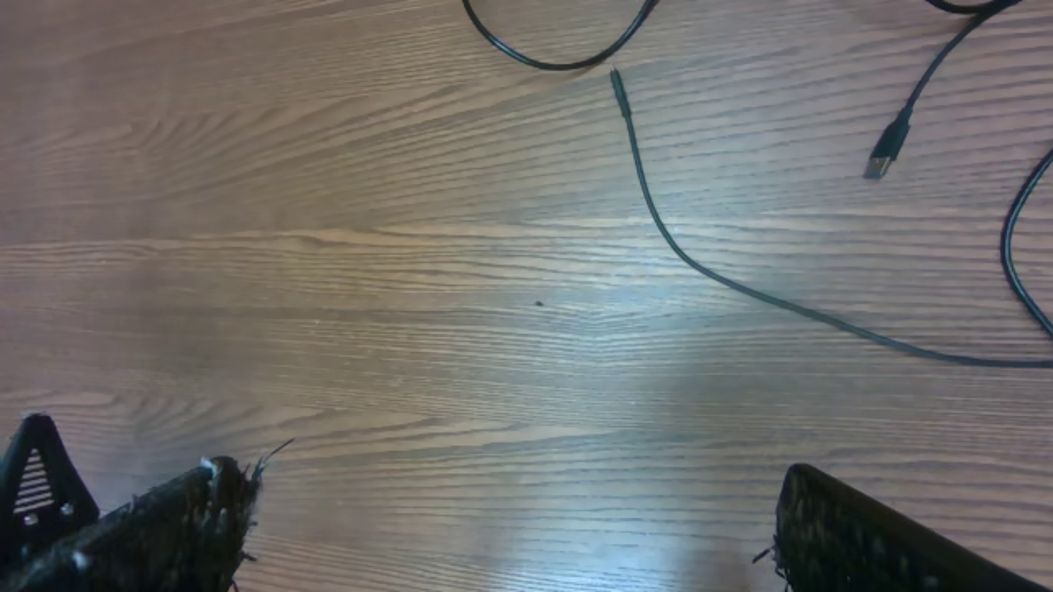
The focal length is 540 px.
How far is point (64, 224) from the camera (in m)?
0.582
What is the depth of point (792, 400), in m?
0.377
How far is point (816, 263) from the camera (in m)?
0.376
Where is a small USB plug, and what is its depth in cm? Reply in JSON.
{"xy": [886, 150], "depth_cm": 36.2}
